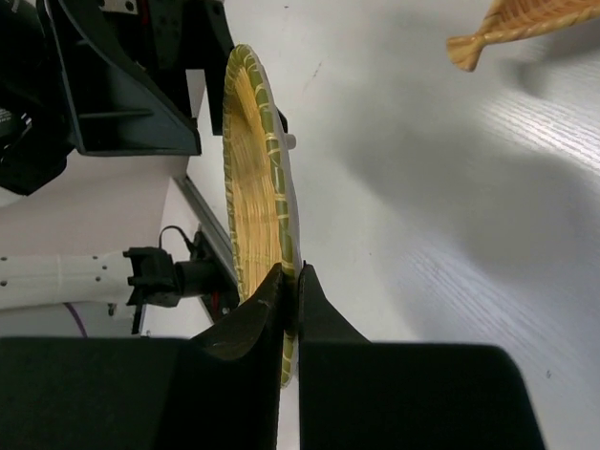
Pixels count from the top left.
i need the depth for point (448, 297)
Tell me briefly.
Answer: It's about 0.306 metres away.
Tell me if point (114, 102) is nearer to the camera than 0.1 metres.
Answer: no
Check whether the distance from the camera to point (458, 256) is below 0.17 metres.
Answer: no
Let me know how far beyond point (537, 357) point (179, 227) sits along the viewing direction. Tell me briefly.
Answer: About 0.546 metres.
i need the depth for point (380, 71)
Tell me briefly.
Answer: About 0.362 metres.
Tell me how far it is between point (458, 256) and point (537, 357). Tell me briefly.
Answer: 0.089 metres
